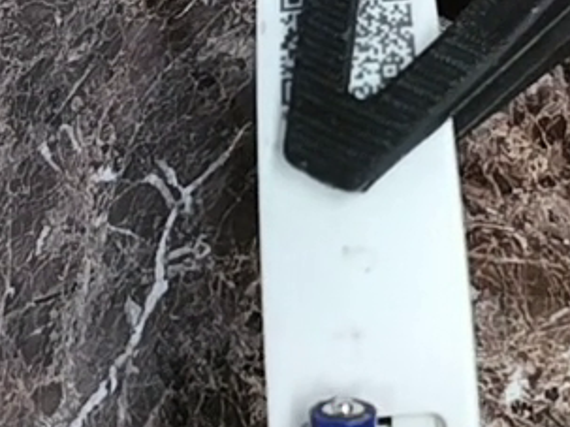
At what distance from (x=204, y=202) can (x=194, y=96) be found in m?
0.060

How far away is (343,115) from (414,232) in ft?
0.075

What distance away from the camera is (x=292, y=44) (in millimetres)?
118

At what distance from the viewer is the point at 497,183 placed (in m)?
0.269

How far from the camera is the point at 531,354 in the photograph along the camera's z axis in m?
0.239

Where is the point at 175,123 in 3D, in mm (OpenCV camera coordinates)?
(-56, -45, 323)

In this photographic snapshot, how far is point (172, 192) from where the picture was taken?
0.308 metres

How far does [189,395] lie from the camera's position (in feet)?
0.879

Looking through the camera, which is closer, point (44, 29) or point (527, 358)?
point (527, 358)

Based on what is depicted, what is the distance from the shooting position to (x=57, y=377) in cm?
28.6

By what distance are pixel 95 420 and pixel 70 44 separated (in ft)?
0.714

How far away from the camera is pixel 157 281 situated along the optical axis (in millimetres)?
291

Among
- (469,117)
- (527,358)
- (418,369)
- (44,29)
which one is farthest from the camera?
(44,29)

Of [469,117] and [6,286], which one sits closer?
[469,117]

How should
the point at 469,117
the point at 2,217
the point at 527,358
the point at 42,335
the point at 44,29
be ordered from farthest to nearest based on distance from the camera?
the point at 44,29, the point at 2,217, the point at 42,335, the point at 527,358, the point at 469,117

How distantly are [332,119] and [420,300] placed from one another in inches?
1.32

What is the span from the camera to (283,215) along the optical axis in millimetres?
111

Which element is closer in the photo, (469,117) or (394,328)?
(394,328)

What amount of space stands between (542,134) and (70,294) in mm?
233

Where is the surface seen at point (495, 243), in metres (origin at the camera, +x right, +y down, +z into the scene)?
(0.087, 0.013, 0.259)

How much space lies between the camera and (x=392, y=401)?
101 millimetres

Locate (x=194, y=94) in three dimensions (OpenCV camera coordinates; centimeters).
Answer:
(-4.7, -6.0, 32.6)

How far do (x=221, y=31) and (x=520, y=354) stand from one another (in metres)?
0.224
